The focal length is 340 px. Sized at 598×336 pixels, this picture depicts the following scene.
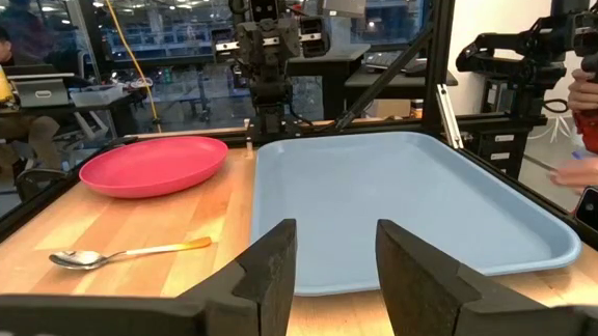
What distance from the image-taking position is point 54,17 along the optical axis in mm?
3025

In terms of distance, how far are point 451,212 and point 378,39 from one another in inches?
128.98

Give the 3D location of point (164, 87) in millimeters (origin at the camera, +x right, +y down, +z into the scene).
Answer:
(-1372, -820, 3458)

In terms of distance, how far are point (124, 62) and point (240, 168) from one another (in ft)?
10.816

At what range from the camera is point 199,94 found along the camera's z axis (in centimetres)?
353.6

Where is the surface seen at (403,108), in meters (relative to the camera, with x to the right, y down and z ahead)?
(0.313, -0.179, 1.008)

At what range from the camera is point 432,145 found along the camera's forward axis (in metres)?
0.632

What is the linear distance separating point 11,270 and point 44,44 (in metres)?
3.343

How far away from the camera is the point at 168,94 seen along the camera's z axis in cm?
348.4

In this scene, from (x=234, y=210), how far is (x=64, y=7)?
359.0 centimetres

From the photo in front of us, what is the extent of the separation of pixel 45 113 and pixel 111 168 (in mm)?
1514

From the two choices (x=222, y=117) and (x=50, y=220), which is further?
(x=222, y=117)

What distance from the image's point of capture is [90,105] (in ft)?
6.097

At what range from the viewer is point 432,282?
0.210 ft

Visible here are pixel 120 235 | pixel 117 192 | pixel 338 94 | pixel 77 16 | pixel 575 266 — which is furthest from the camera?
pixel 77 16

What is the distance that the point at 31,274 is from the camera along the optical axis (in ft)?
1.217

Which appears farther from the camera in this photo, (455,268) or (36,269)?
(36,269)

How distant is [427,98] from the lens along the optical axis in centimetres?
75.1

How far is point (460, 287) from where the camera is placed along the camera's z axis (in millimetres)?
61

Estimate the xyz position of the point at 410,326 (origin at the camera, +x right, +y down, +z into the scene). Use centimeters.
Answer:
(2.6, 3.6, 7.5)

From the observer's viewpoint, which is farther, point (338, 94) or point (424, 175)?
point (338, 94)

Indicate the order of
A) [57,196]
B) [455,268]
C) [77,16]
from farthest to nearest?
[77,16] → [57,196] → [455,268]

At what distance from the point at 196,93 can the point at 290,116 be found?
3011 millimetres
